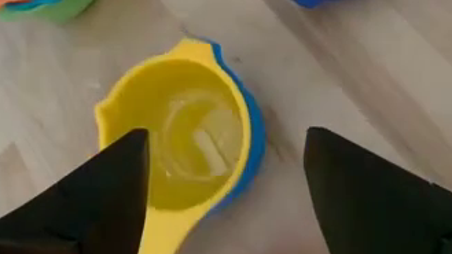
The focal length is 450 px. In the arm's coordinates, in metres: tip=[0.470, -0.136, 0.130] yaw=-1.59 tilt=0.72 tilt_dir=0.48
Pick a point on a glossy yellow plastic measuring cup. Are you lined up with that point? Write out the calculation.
Glossy yellow plastic measuring cup: pixel (175, 98)
Going straight down, the gripper lands at: (311, 175)
Offset right in the picture ≈ -0.065 m
Offset up in the picture ≈ 0.041 m
Picture right, in the arm's axes = (cos(yaw), sin(yaw)) = (cos(-1.59), sin(-1.59)) = (-0.019, -1.000)
Picture up, in the arm's axes = (-sin(yaw), cos(yaw)) = (1.000, -0.019)
Move = offset right × picture right + offset up × picture up = -0.065 × (-0.019, -1.000) + 0.041 × (1.000, -0.019) = (0.042, 0.064) m
Goal = tip + move = (0.470, -0.136) + (0.042, 0.064) = (0.512, -0.072) m
Distance to move = √(0.042² + 0.064²) = 0.077 m
Lined up (within 0.02 m)? 0.077 ≥ 0.02, so no
